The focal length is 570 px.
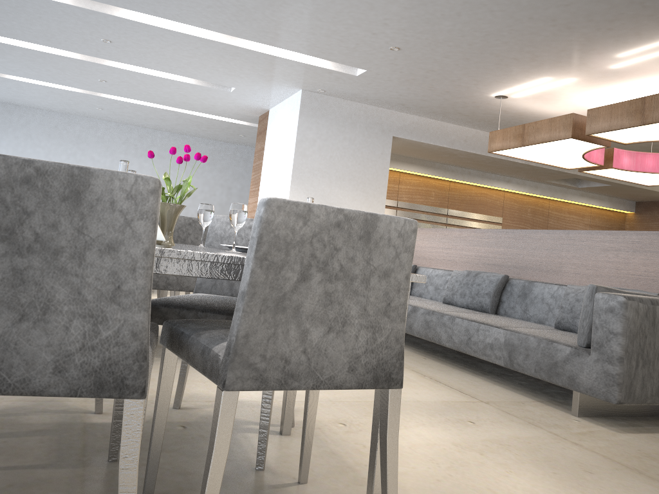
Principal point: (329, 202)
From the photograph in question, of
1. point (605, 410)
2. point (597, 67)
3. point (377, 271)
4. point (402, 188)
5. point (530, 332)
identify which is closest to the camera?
point (377, 271)

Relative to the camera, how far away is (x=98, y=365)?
0.95m

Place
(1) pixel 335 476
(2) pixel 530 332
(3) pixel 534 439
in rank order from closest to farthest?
(1) pixel 335 476, (3) pixel 534 439, (2) pixel 530 332

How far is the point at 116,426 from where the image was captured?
1.63m

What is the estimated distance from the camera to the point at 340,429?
2161 millimetres

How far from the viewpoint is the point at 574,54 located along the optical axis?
185 inches

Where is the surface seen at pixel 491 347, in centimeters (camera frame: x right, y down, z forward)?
(95, 85, 334)

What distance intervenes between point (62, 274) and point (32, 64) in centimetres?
695

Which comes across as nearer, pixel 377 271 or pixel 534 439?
pixel 377 271

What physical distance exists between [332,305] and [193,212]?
9721 millimetres

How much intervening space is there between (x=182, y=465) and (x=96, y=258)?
3.24 feet

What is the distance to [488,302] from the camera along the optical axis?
4.22 metres

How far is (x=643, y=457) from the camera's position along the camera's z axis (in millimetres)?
2252

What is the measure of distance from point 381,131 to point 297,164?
3.91ft

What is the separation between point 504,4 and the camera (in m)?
3.95

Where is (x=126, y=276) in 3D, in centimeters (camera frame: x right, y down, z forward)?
(-34, 12, 96)

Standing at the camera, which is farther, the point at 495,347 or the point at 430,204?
the point at 430,204

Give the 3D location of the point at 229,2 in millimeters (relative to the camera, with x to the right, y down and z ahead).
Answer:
(-782, -1558, 4443)

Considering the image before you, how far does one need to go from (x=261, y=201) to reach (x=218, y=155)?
32.5 feet

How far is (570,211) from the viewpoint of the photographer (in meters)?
9.88

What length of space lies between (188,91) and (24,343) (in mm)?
6762

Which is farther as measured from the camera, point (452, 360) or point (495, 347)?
point (452, 360)

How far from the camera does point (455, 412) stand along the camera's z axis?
2611 millimetres
